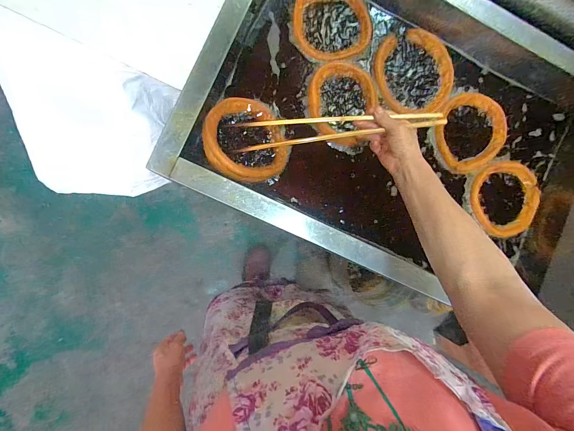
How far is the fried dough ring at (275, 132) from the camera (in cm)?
56.1
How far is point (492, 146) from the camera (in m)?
0.63
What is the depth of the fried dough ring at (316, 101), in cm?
60.4
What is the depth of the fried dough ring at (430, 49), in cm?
62.8
